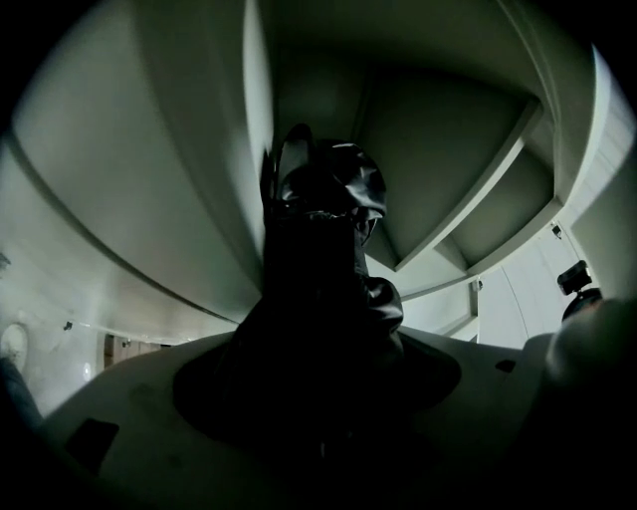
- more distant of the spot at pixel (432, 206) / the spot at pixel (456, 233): the spot at pixel (456, 233)
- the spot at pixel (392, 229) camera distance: 24.3cm
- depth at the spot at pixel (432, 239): 16.2cm
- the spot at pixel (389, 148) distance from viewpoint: 22.1cm
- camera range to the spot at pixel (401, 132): 18.8cm
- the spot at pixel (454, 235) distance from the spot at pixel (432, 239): 25.2cm
